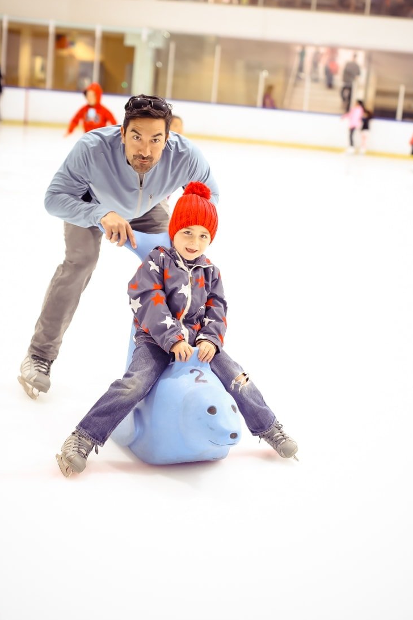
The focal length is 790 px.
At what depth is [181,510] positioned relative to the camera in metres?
1.90

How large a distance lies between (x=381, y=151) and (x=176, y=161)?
605 inches

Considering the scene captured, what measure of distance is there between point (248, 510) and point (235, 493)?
92 mm

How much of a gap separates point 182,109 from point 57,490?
15807 mm

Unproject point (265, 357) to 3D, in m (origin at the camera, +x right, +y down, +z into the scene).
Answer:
(0.24, 0.19, 3.21)

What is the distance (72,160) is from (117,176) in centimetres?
14

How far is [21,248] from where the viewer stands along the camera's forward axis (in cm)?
489

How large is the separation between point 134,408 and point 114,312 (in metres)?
1.60

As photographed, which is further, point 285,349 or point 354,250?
point 354,250

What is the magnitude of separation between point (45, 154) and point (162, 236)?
27.9 ft

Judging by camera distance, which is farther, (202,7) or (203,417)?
(202,7)

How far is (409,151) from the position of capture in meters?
16.9

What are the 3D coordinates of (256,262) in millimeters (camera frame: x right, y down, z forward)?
(321, -305, 5139)

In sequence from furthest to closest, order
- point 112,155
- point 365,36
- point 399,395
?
point 365,36 > point 399,395 > point 112,155

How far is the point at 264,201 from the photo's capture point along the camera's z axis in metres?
8.14

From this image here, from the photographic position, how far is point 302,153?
50.6ft

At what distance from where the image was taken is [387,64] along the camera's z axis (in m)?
18.7

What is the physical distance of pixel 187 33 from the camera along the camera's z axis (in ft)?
57.8

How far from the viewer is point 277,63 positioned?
19115 millimetres

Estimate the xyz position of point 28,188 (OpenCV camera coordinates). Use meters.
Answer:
(-1.66, -1.14, 7.42)

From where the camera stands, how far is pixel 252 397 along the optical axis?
220cm

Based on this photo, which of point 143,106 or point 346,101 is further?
point 346,101

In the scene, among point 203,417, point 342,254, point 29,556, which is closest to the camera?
point 29,556
